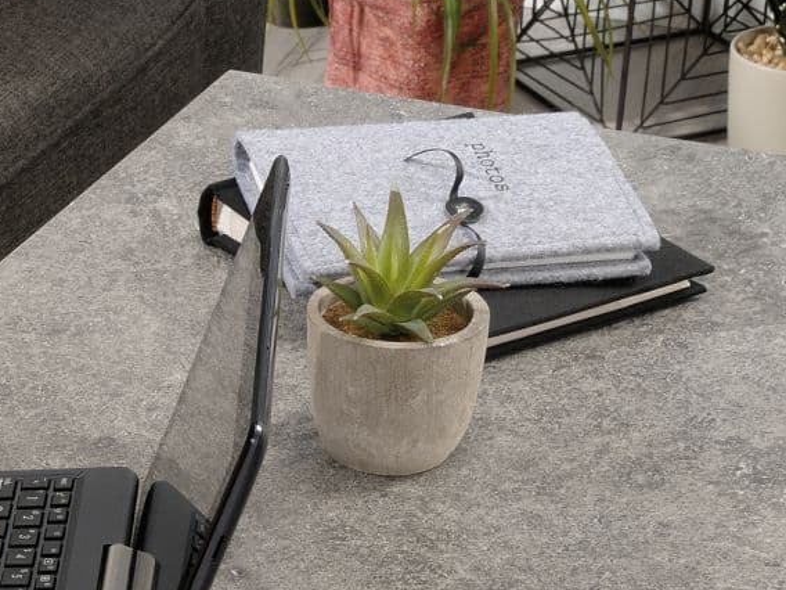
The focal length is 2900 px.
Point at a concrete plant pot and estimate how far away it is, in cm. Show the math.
Pixel: (393, 391)
Endpoints: (312, 400), (478, 382)
Apparent size = √((478 - 312)² + (400 - 382)²) = 167 px
Physical size ≈ 7.9 cm
Depth = focal length · physical size / apparent size = 2900 · 7.9 / 167 = 137.2 cm
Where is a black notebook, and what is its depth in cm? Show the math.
Pixel: (516, 302)
Endpoints: (198, 223), (696, 292)
Apparent size = √((696 - 198)² + (292 - 223)²) = 503 px
Physical size ≈ 26.0 cm
Depth = focal length · physical size / apparent size = 2900 · 26.0 / 503 = 149.9 cm
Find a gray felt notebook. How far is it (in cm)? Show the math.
Pixel: (501, 169)
Endpoints: (235, 169), (644, 209)
Apparent size = √((644 - 235)² + (209 - 169)²) = 411 px
Physical size ≈ 22.0 cm
Depth = focal length · physical size / apparent size = 2900 · 22.0 / 411 = 155.2 cm
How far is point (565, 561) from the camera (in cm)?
132.6
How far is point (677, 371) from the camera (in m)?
1.454
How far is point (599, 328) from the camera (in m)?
1.501
